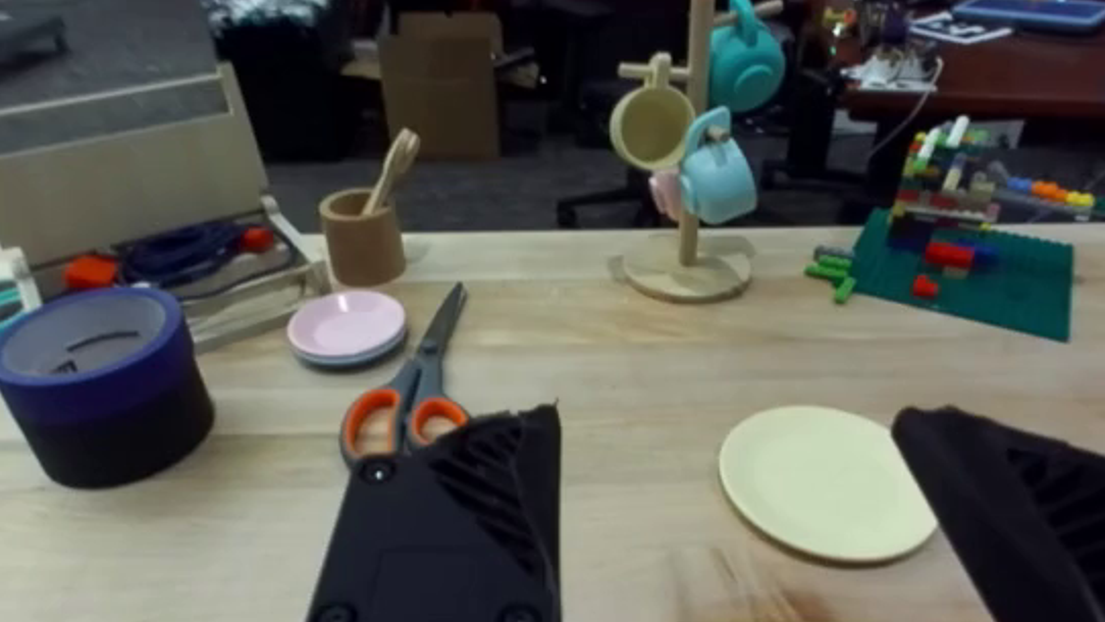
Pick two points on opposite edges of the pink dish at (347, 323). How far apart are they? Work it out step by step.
True span ≈ 8.0 cm
Edges: (288, 323), (404, 323)
Span in the image = 404 − 288 = 116 px
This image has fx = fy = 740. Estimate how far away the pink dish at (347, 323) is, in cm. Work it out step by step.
Depth = focal length × true span ÷ span in the image = 740 × 8.0 ÷ 116 = 51.0 cm
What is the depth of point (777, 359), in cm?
50.3
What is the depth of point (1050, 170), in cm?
289.0
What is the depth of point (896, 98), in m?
1.326
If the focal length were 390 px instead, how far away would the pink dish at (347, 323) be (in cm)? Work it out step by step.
Depth = focal length × true span ÷ span in the image = 390 × 8.0 ÷ 116 = 26.9 cm
